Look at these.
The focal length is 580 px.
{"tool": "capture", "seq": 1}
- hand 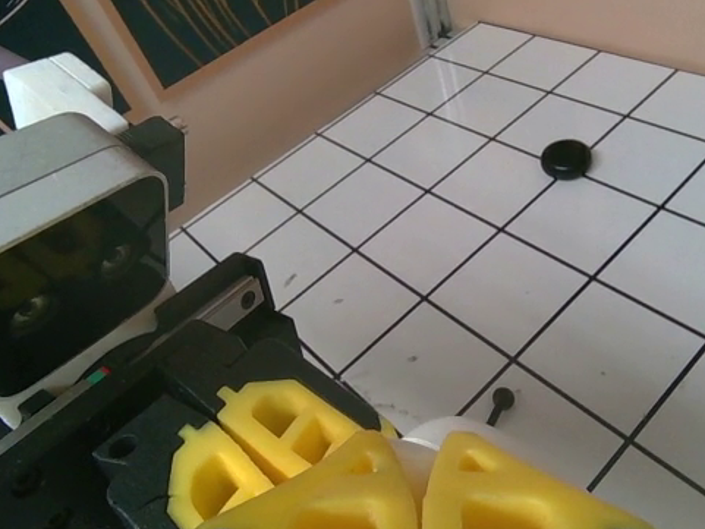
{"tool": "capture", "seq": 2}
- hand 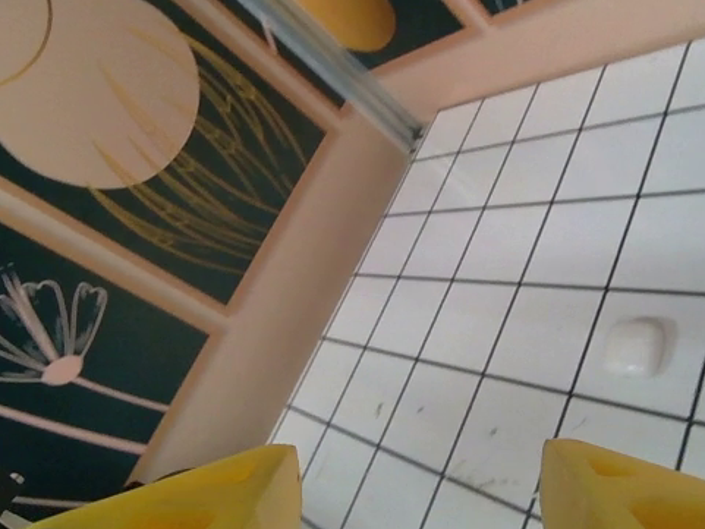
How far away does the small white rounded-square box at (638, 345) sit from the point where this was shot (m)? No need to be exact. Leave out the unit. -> 0.45
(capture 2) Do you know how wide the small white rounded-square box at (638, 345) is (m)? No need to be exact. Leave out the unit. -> 0.05
